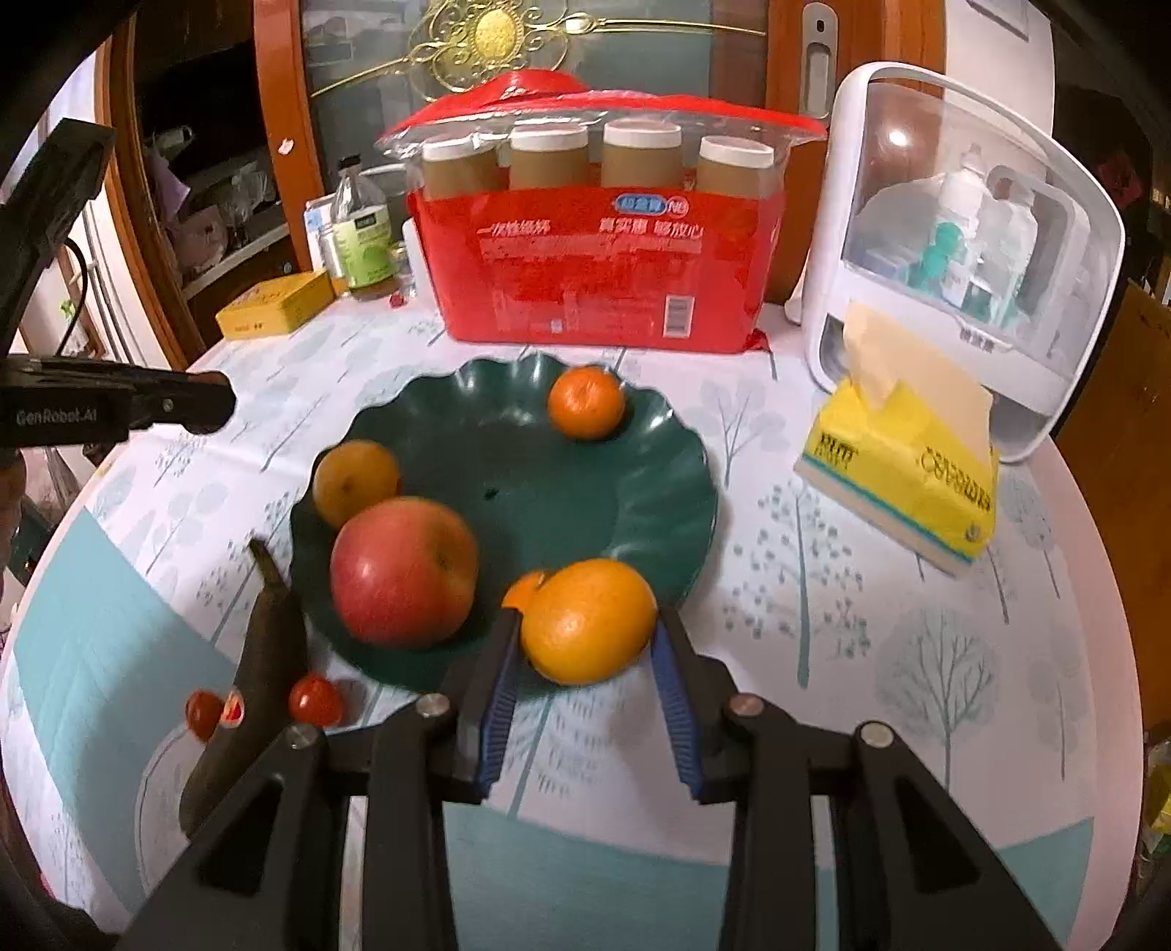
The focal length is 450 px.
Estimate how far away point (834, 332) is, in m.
0.281
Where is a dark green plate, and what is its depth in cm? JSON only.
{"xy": [473, 440], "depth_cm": 28.4}
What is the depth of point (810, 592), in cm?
21.3
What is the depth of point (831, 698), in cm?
17.5
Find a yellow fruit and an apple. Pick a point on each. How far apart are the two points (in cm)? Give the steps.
Yellow fruit: at (587, 622), depth ≈ 10.2 cm
Apple: at (404, 562), depth ≈ 16.0 cm
Offset in the image plane ≈ 7.0 cm
Depth offset = 16.0 - 10.2 = 5.8 cm
Straight-line distance = √(offset in the image plane² + depth offset²) = √(7.0² + 5.8²) = 9.1 cm
